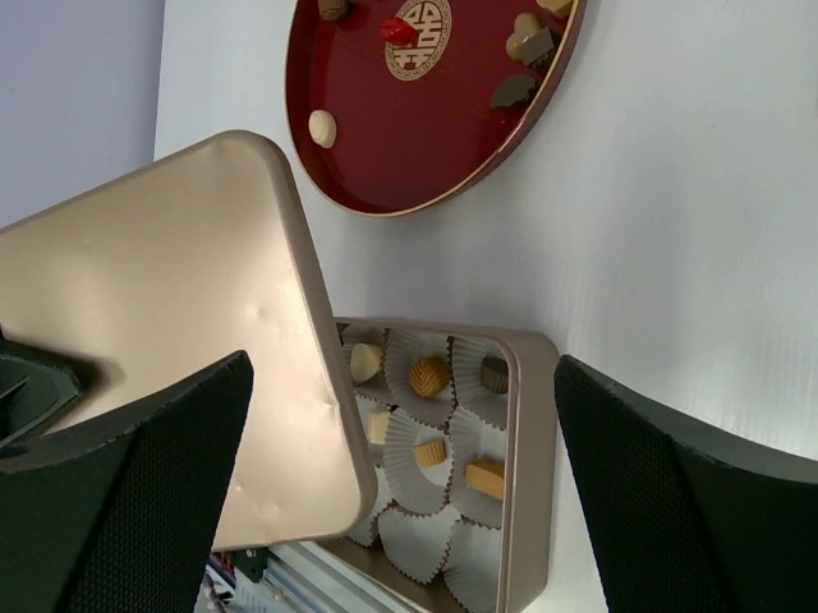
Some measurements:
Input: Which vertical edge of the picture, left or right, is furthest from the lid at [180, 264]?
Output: Right
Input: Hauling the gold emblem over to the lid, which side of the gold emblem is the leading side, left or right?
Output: Left
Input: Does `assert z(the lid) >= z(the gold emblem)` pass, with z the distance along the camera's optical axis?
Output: No
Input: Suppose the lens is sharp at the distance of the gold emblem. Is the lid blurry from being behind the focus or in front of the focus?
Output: In front of the focus
